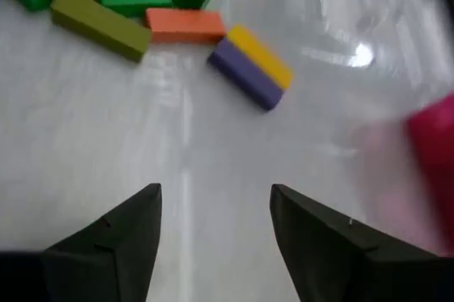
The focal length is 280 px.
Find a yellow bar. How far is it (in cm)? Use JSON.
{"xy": [240, 36], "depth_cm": 25.8}
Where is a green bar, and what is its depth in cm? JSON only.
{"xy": [80, 15], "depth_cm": 20.3}
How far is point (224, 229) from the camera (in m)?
0.21
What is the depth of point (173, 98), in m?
0.23
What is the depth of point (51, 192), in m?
0.17
